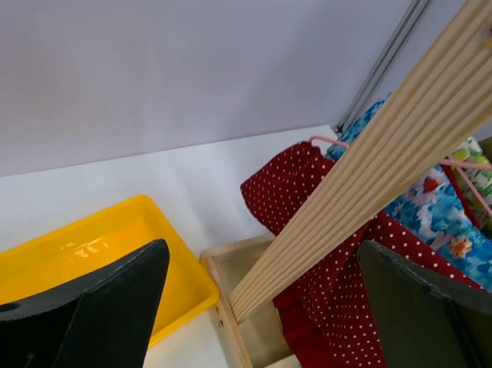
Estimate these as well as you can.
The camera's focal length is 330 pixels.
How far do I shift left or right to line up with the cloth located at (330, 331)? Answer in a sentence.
The off-center distance of the cloth located at (330, 331) from the gripper centerline is 82 mm right.
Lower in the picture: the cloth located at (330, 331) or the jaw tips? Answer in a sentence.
In the picture, the cloth located at (330, 331) appears lower than the jaw tips.
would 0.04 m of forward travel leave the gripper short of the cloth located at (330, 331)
Yep.
